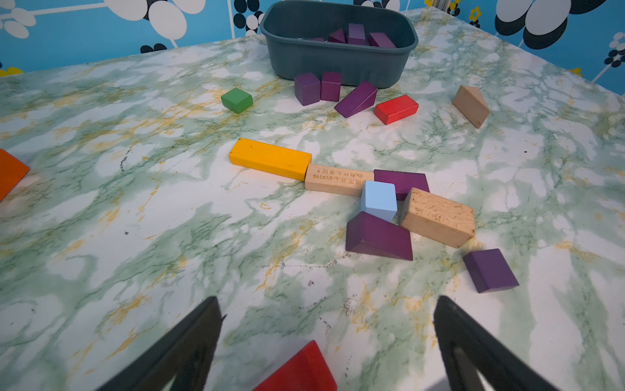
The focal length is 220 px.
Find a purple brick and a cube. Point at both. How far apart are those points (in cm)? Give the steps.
Purple brick: at (374, 237), depth ≈ 19.7 cm
Cube: at (378, 201), depth ≈ 20.7 cm
Gap in the image plane ≈ 3.0 cm
Depth gap = 20.7 - 19.7 = 1.0 cm
Straight-line distance = sqrt(gap in the image plane^2 + depth gap^2) = sqrt(3.0^2 + 1.0^2) = 3.2 cm
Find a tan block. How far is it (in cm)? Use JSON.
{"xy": [433, 216], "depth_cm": 20.2}
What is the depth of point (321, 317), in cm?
17.6
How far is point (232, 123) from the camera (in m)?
0.302
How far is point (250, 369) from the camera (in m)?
0.155
